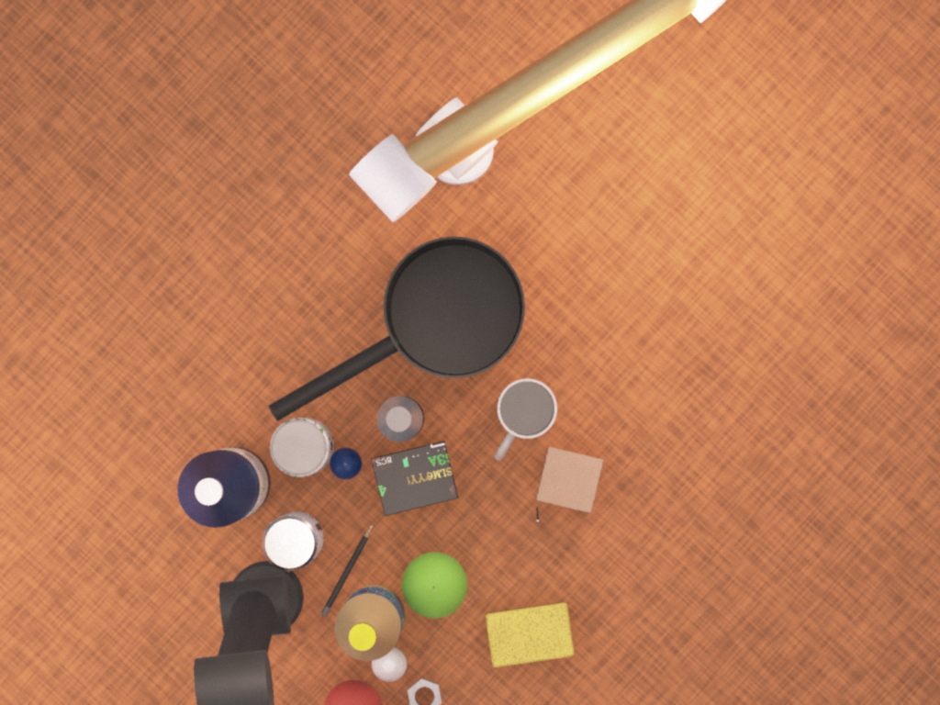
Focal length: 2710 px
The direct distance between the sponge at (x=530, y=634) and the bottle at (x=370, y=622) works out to 1.0 ft.
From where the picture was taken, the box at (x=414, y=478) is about 10.9 ft away.
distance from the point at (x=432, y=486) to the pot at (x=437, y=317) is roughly 0.7 ft
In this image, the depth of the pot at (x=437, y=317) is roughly 10.9 ft.
